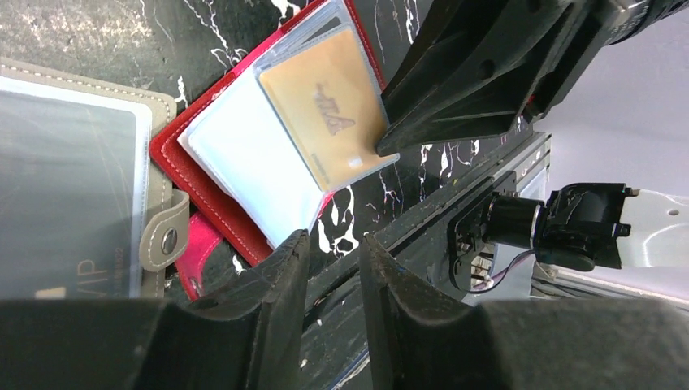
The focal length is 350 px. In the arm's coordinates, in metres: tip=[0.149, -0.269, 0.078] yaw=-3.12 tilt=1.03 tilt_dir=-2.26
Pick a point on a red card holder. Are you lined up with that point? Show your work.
Red card holder: pixel (223, 211)
Spot straight below the gripper: (261, 221)
Offset right in the picture ≈ -0.018 m
Offset up in the picture ≈ 0.007 m
Picture right, in the arm's axes = (cos(yaw), sin(yaw)) = (cos(-3.12), sin(-3.12)) = (-1.000, -0.022)
Picture up, in the arm's axes = (-sin(yaw), cos(yaw)) = (0.022, -1.000)
Move = offset right × picture right + offset up × picture up = -0.018 × (-1.000, -0.022) + 0.007 × (0.022, -1.000) = (0.018, -0.007) m
Target = tip + move = (0.149, -0.269) + (0.018, -0.007) = (0.167, -0.276) m
Distance to move = √(0.018² + (-0.007)²) = 0.019 m
Lined up (within 0.02 m)? 0.019 < 0.02, so yes
